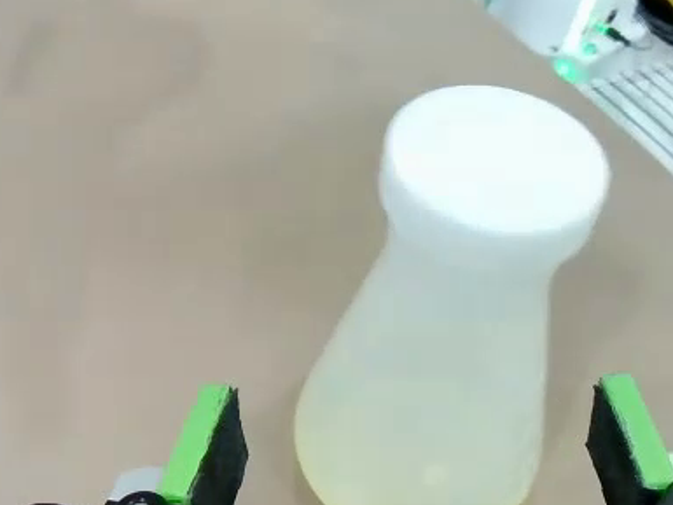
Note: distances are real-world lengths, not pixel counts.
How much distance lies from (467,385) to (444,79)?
1.068 ft

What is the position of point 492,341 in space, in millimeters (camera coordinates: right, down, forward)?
(37, 22, 149)

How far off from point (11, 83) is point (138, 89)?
11.3 cm

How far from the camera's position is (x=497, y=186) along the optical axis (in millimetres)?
127

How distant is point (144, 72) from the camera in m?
0.438

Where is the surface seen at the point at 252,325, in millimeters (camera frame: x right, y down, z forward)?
(-41, 36, 306)

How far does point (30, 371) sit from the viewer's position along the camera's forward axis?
284mm

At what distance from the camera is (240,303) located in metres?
0.314

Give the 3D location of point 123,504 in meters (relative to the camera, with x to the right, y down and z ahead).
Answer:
(-0.039, 0.044, 0.102)

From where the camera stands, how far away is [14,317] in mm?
304

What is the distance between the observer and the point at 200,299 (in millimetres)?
315

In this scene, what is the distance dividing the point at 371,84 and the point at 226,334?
0.218m

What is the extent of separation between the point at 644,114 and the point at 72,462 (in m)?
0.657

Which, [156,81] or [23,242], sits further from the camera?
[156,81]

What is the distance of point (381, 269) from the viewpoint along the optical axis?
16.3 cm

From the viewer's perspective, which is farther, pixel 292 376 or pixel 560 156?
pixel 292 376

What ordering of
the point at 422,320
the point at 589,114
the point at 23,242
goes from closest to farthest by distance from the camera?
the point at 422,320, the point at 23,242, the point at 589,114

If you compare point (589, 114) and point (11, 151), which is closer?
point (11, 151)

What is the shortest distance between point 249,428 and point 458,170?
0.182 meters

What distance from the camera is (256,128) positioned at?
0.400 m

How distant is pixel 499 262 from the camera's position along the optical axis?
12.6 centimetres

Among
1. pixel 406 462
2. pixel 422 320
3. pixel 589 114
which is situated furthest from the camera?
pixel 589 114

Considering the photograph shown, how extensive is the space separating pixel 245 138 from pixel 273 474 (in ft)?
0.707
